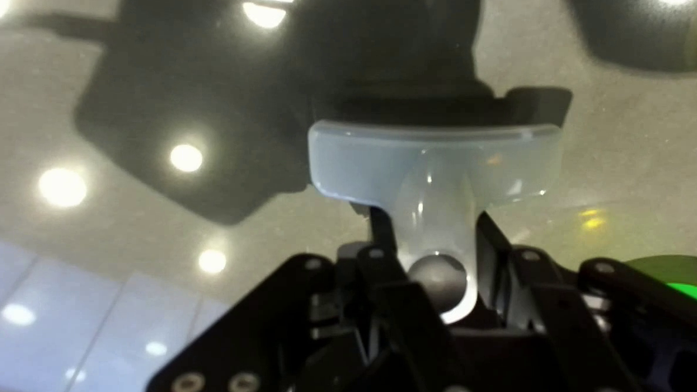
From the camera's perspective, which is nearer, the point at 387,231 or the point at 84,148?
the point at 387,231

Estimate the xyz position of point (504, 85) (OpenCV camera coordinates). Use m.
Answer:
(0.058, -0.042, 0.161)

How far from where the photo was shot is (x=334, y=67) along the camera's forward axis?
156 millimetres

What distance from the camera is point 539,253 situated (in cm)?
12.9

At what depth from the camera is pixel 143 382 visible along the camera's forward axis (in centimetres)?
26.5

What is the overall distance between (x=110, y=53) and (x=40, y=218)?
90 millimetres

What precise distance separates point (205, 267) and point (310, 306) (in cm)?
11.5

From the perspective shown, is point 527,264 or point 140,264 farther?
point 140,264

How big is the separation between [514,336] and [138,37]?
150mm

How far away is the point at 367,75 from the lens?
0.16 m

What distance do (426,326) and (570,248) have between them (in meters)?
0.15

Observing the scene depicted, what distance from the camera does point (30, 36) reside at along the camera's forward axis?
0.15 metres

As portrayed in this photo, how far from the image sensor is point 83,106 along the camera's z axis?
0.539ft

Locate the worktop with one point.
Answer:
(628, 139)

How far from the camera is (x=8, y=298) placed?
0.22 metres

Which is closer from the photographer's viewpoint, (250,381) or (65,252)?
(250,381)

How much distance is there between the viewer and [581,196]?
0.19 metres

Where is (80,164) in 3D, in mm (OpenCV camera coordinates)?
(-110, -13, 178)

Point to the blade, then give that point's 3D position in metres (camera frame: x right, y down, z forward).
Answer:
(357, 163), at (0.003, -0.012, 0.152)
